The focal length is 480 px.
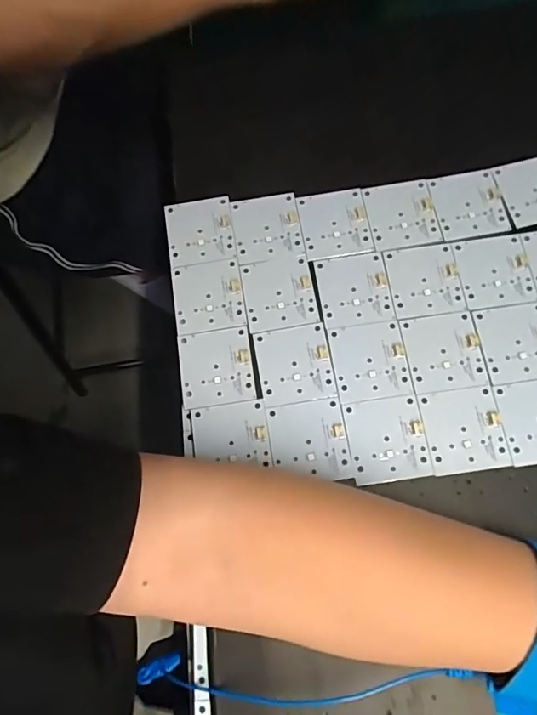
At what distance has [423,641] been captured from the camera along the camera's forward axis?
0.693 feet

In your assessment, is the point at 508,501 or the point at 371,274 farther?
the point at 371,274

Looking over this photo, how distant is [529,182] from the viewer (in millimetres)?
316

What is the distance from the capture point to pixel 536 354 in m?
0.288

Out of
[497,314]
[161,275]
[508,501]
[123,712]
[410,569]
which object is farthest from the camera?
[161,275]

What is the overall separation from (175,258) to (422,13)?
0.845ft

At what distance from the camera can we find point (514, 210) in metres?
0.313

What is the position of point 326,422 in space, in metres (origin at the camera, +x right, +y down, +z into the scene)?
(0.034, 0.038, 0.282)

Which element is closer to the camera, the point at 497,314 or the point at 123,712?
the point at 497,314

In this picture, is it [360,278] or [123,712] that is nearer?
[360,278]

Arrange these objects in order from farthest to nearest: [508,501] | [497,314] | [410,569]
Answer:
1. [497,314]
2. [508,501]
3. [410,569]

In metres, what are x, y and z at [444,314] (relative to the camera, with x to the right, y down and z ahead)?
(0.108, -0.027, 0.297)

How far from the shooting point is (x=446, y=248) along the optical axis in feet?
1.011

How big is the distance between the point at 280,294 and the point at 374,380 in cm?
7.8

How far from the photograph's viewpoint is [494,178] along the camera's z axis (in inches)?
12.56

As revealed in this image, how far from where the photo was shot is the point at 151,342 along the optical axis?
1.011 meters

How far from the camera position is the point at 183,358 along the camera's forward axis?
0.298 metres

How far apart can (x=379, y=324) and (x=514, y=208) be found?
0.119 metres

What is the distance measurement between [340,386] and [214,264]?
0.111 m

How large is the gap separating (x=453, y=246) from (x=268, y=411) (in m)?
0.157

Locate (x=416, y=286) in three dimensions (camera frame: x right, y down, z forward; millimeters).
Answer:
(92, -44, 301)

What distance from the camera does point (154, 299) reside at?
3.111 feet

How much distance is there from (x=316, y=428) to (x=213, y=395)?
2.51 inches
